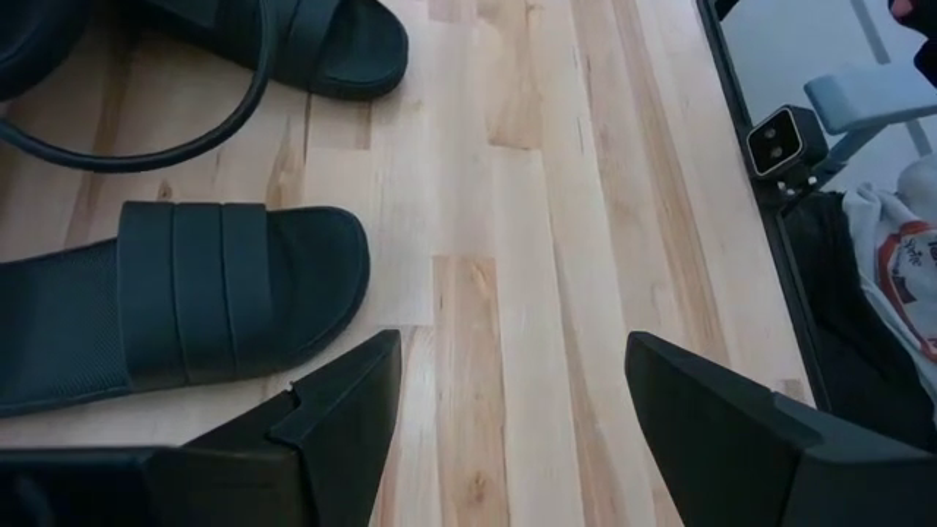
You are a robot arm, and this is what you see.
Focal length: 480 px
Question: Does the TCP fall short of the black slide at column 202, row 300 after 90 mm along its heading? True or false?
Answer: true

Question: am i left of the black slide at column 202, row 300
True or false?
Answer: false

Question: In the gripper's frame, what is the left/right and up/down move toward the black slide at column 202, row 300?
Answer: 142 mm left, 38 mm down

